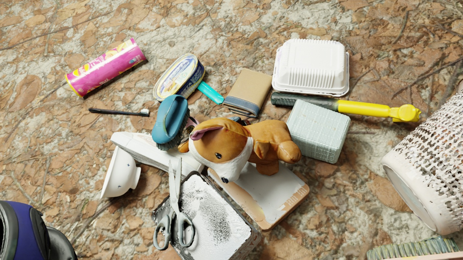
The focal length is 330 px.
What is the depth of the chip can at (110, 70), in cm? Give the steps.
Edges: (70, 87), (139, 47)
Actual span across the view: about 21.9 cm
Apparent span = sqrt((139 - 70)^2 + (87 - 47)^2) = 80 px
Depth = focal length * actual span / apparent span = 330 * 21.9 / 80 = 90.3 cm
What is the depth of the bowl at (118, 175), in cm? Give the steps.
Edges: (117, 146), (100, 198)
Actual span across the view: about 12.1 cm
Apparent span = sqrt((117 - 100)^2 + (198 - 146)^2) = 55 px
Depth = focal length * actual span / apparent span = 330 * 12.1 / 55 = 72.6 cm
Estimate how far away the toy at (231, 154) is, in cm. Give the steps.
Edges: (179, 152), (290, 133)
Actual span across the view: about 20.0 cm
Apparent span = sqrt((290 - 179)^2 + (152 - 133)^2) = 113 px
Depth = focal length * actual span / apparent span = 330 * 20.0 / 113 = 58.4 cm
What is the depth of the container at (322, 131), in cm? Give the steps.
Edges: (286, 122), (344, 142)
Actual span across the view: about 12.5 cm
Apparent span = sqrt((344 - 286)^2 + (142 - 122)^2) = 61 px
Depth = focal length * actual span / apparent span = 330 * 12.5 / 61 = 67.6 cm
